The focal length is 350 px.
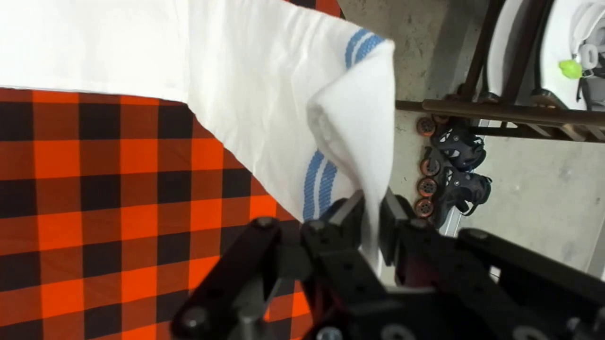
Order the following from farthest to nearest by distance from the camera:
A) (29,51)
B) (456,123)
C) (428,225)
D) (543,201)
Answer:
(543,201), (456,123), (29,51), (428,225)

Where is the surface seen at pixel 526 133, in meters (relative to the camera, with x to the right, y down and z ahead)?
(0.854, -0.142, 1.321)

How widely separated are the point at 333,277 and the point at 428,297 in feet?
0.087

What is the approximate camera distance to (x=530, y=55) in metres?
1.092

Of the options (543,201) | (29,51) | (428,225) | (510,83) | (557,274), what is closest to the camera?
(557,274)

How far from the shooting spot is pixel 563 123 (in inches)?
39.78

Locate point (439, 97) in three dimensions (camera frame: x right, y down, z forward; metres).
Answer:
(0.637, -0.340, 1.608)

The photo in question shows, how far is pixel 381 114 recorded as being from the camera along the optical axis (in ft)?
0.506

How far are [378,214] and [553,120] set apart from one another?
113.4cm

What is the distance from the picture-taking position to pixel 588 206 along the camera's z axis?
2474 mm

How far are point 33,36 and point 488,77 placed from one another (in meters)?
1.232

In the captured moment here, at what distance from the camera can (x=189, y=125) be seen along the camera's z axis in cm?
42.6

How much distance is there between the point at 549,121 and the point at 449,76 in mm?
647

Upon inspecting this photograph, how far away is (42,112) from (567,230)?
298.5cm

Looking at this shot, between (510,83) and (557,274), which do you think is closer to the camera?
(557,274)

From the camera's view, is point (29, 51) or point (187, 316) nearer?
point (187, 316)

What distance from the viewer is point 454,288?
9.1 centimetres

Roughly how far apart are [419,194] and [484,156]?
0.335 m

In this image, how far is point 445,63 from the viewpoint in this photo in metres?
1.582

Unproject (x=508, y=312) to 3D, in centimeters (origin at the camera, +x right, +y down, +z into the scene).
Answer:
(4.7, 3.2, 7.9)

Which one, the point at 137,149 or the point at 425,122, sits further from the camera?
the point at 425,122

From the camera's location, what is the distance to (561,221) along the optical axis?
2.350m

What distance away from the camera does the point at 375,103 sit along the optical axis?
0.153 metres
